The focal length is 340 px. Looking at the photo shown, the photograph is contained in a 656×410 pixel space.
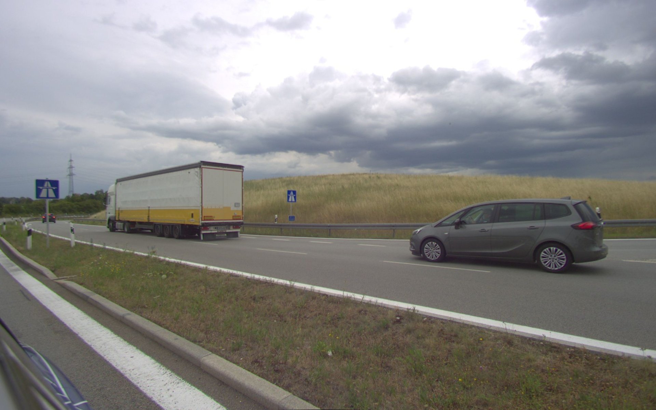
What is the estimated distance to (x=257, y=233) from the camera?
2325cm

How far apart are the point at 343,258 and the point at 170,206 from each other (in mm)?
13413

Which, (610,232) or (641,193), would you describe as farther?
(641,193)

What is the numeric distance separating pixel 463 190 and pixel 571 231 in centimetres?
2462

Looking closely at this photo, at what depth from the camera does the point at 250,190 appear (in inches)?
718

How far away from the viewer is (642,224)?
6.59 meters

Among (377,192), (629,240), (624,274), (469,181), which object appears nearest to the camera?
(629,240)

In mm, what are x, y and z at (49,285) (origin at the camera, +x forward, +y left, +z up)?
(6960, 5581, -1613)

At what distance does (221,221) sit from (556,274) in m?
14.2

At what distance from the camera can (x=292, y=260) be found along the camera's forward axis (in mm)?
9983

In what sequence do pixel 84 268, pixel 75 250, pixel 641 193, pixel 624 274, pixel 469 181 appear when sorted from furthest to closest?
pixel 469 181, pixel 641 193, pixel 75 250, pixel 84 268, pixel 624 274

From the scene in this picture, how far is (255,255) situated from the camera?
38.5 ft

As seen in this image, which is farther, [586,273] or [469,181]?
[469,181]

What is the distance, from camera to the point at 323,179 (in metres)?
52.5

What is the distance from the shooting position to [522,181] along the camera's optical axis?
115 feet

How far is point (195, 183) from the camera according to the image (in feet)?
58.1

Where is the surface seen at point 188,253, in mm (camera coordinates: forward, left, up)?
(12464, 4908, -1752)

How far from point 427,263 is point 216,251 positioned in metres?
7.99

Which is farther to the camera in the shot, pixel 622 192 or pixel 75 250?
pixel 622 192

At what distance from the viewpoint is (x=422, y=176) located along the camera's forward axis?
45.2 metres

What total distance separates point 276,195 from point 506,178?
27.6 m

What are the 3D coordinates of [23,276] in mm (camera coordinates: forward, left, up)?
(7979, 7008, -1653)

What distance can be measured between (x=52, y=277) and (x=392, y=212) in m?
21.0
